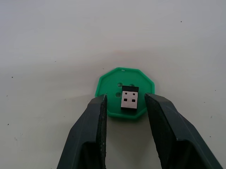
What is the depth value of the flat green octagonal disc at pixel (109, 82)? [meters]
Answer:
Around 0.118 m.
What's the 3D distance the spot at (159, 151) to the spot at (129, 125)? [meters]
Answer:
Around 0.030 m.
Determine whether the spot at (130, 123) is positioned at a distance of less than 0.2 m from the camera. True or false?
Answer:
True.
